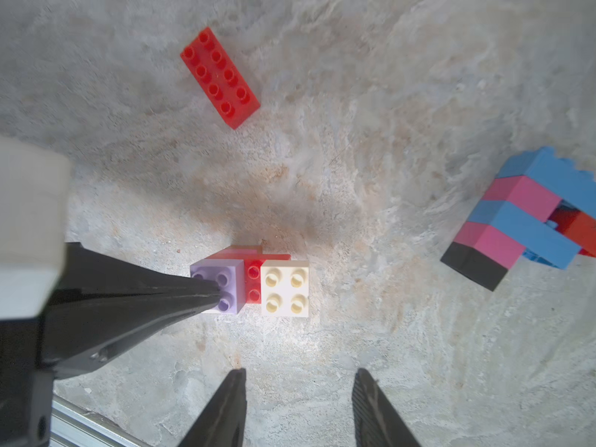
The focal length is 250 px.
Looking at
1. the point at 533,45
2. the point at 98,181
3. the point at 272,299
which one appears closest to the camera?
the point at 272,299

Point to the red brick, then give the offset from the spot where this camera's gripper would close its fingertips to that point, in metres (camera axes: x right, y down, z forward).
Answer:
(221, 76), offset (-0.063, -0.166, 0.118)

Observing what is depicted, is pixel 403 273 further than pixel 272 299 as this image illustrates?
Yes

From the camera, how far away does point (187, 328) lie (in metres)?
0.25

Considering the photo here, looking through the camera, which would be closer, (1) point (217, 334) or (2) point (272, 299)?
(2) point (272, 299)

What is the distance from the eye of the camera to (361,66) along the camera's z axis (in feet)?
0.71

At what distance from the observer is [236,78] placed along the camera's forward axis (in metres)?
0.21

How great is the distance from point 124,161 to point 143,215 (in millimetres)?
51

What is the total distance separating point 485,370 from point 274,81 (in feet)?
1.02

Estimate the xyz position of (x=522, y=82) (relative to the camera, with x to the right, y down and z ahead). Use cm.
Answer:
(17.8, -10.3, 20.6)

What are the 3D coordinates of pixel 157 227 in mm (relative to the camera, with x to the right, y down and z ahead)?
(-139, 4, 247)

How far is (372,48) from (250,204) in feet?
0.53

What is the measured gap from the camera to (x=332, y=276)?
0.23 meters

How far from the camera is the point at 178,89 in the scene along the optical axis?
9.18 inches

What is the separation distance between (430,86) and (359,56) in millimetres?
63

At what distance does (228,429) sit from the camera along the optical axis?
0.07 meters

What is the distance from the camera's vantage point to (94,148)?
24.6cm

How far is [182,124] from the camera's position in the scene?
23.6 centimetres
